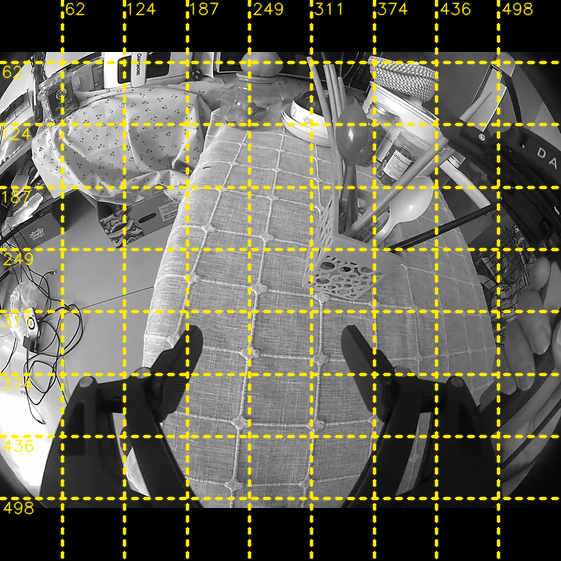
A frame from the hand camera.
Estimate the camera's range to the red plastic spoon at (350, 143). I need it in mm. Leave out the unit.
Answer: 129
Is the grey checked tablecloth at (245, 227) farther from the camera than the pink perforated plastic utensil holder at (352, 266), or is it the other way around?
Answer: grey checked tablecloth
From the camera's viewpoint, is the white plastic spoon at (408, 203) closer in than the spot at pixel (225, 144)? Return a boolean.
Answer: true
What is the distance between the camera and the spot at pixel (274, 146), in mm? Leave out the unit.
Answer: 362
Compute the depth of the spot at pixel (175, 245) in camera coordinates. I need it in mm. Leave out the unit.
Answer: 240
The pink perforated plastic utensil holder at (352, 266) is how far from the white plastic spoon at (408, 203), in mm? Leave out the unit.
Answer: 80
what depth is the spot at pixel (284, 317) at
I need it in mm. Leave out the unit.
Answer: 219
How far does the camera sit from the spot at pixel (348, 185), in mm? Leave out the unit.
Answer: 160
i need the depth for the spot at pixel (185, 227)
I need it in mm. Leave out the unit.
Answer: 251
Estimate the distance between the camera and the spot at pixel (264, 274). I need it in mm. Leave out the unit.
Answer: 238
